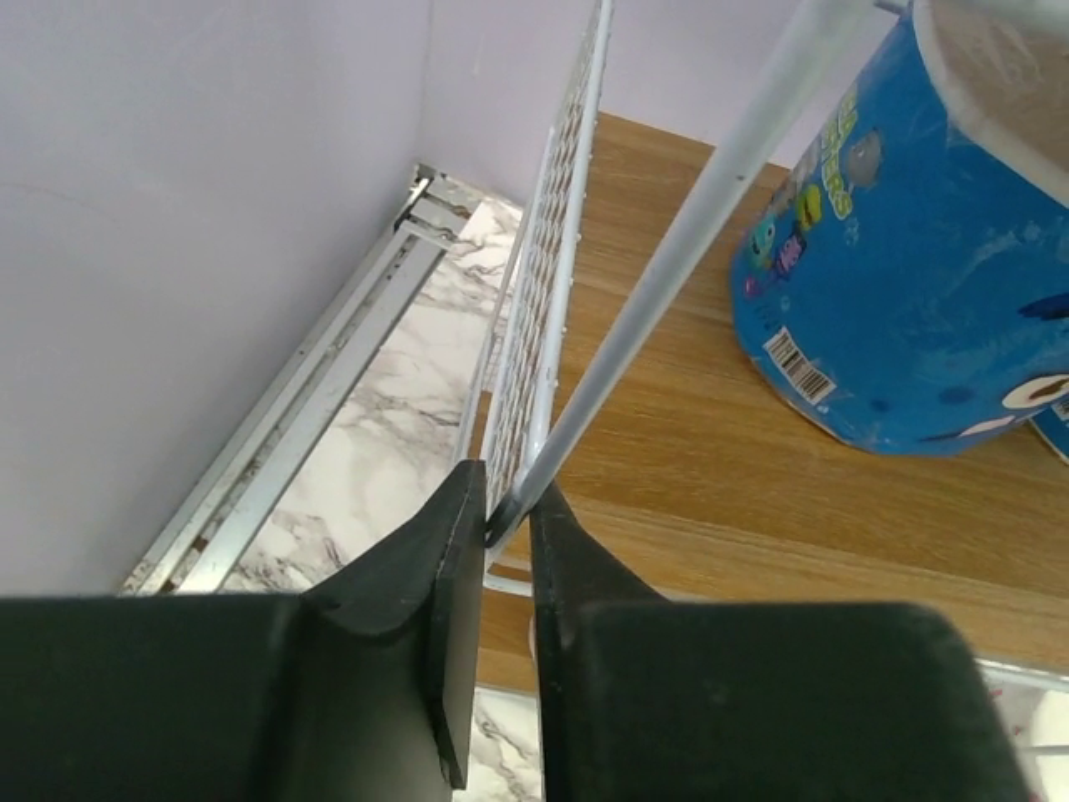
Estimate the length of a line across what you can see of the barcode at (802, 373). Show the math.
True span ≈ 2.5 cm
Opposite edges: (771, 337), (824, 398)
Span in the image = √((824 − 771)² + (398 − 337)²) = 81 px
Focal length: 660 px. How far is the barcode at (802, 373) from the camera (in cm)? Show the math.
Depth = focal length × true span ÷ span in the image = 660 × 2.5 ÷ 81 = 20.4 cm
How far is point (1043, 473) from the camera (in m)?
0.23
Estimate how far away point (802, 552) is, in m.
0.20
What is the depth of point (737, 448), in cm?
20.6
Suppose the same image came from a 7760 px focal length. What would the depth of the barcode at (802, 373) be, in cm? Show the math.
Depth = focal length × true span ÷ span in the image = 7760 × 2.5 ÷ 81 = 239.5 cm
